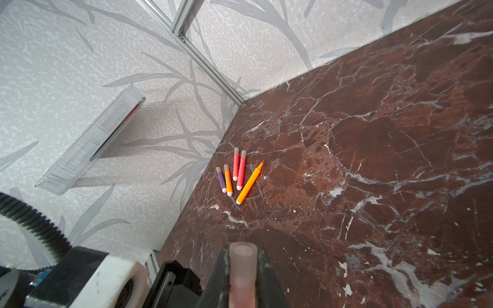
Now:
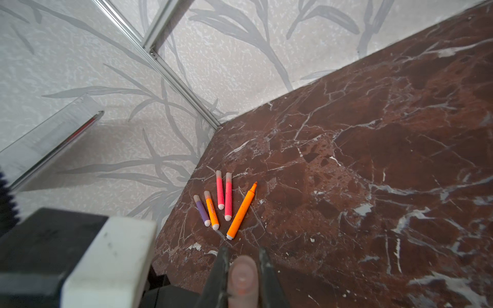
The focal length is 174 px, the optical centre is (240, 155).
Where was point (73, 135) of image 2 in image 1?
[126, 118]
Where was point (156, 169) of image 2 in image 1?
[188, 143]
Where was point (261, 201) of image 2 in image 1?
[265, 177]
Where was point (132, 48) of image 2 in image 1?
[164, 34]
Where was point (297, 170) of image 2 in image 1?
[296, 154]
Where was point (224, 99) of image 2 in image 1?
[246, 77]
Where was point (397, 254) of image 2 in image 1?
[347, 227]
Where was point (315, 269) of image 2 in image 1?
[291, 231]
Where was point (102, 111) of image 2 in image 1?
[144, 97]
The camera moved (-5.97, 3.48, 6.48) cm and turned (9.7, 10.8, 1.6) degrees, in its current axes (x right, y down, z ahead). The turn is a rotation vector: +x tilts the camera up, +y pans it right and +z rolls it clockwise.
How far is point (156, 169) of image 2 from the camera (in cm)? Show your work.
Same point in image 1: (188, 143)
Lens distortion: small
Corrected for the turn = (188, 143) rotated by (-9.7, -10.8, -1.6) degrees = (149, 175)
Shift in x = 149 - 156 = -7 px, too small to triangulate
Estimated depth: about 63.5 cm
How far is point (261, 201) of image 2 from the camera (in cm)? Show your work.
Same point in image 1: (265, 177)
Lens distortion: small
Corrected for the turn = (265, 177) rotated by (-9.7, -10.8, -1.6) degrees = (233, 207)
Shift in x = 233 - 261 = -28 px
Pixels from centre = 233 - 240 = -7 px
Depth = (focal length * move right - pixels from centre * move ahead) / shift = (174 * (-5.97) - (-7) * 6.48) / (-28) = (-1038.78 - (-45.36)) / (-28) = -993.42 / (-28) = 35.5 cm
